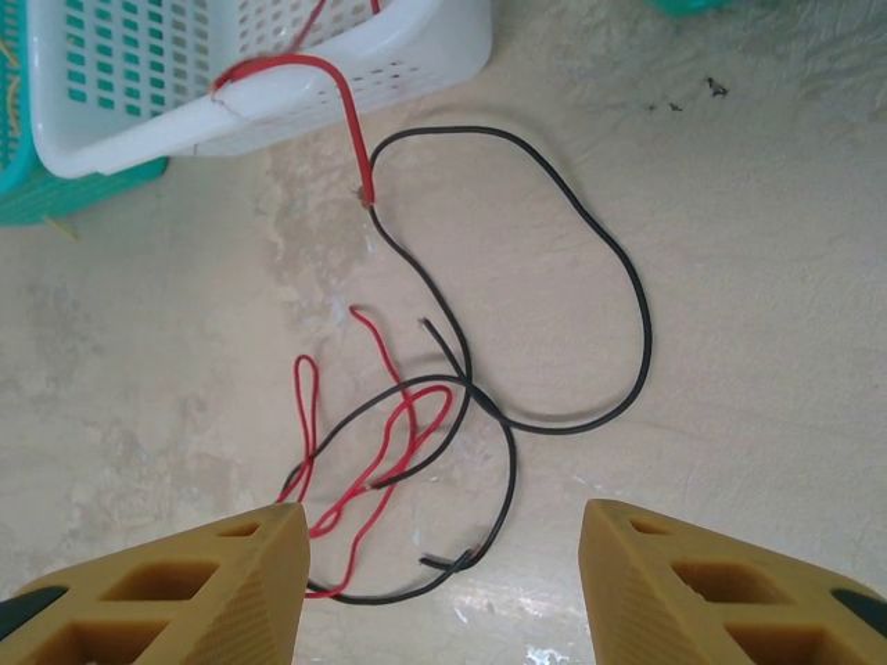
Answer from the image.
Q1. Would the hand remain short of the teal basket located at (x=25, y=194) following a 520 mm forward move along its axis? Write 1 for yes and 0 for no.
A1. 0

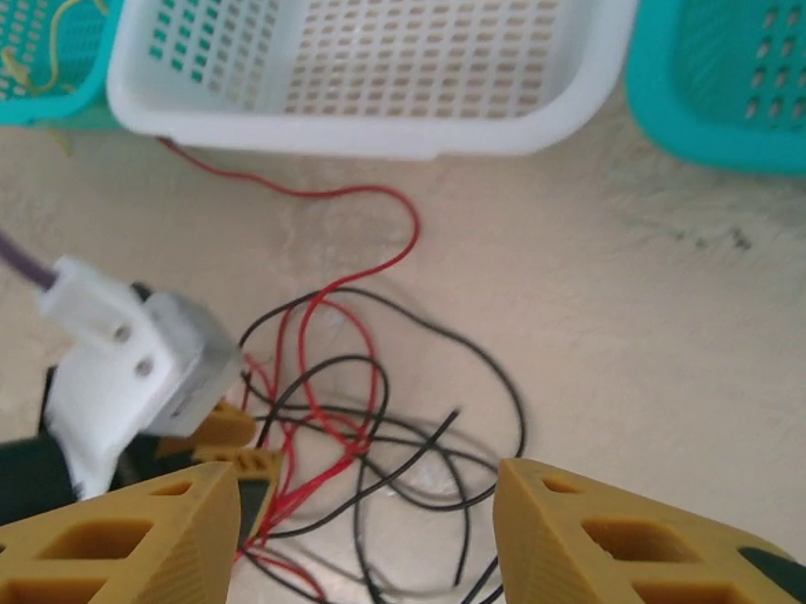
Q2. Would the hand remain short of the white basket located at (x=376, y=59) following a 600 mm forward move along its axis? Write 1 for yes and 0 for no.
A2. 0

